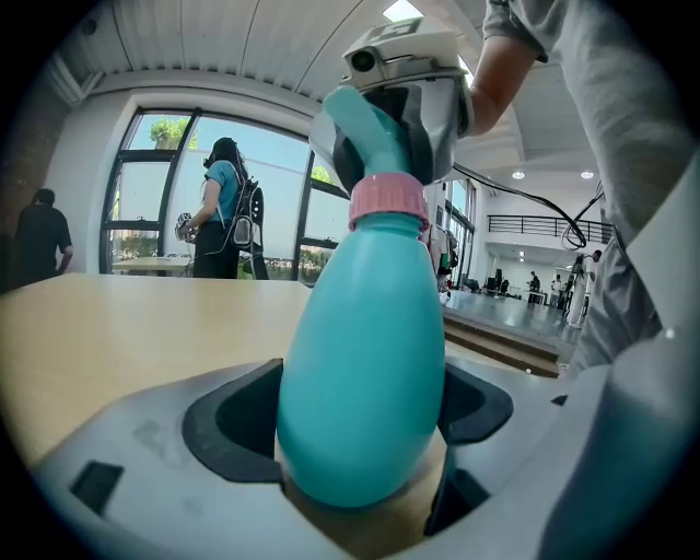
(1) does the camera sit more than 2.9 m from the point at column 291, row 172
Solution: no
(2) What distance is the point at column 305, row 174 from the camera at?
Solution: about 2.05 m
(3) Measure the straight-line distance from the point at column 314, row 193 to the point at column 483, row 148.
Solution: about 2.70 m
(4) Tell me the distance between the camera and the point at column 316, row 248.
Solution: about 2.39 m
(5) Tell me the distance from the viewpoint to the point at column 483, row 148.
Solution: about 1.73 m
